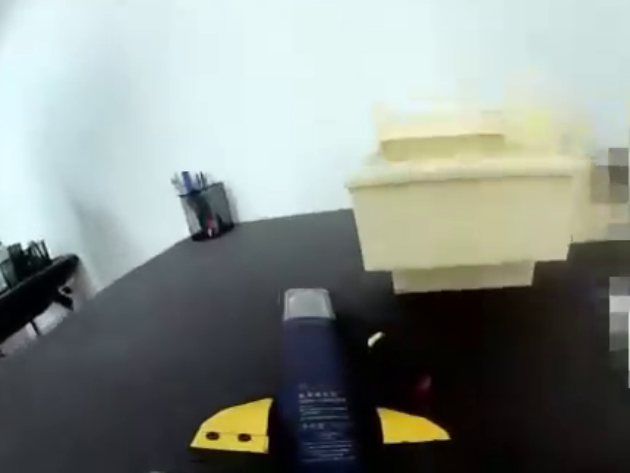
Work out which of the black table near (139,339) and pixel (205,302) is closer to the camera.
black table near (139,339)

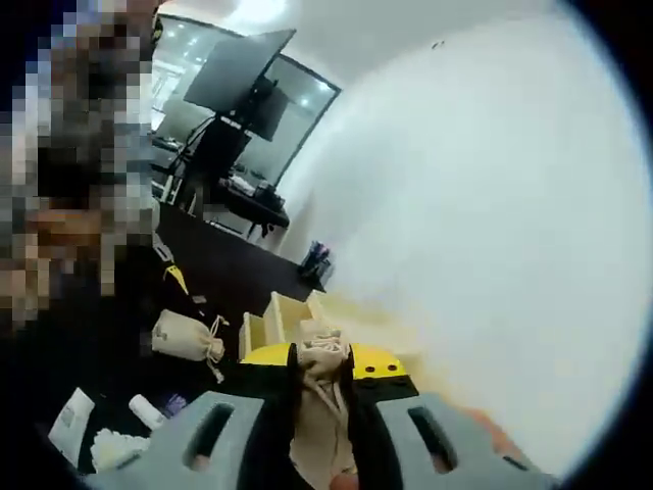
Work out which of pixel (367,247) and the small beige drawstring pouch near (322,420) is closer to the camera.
small beige drawstring pouch near (322,420)

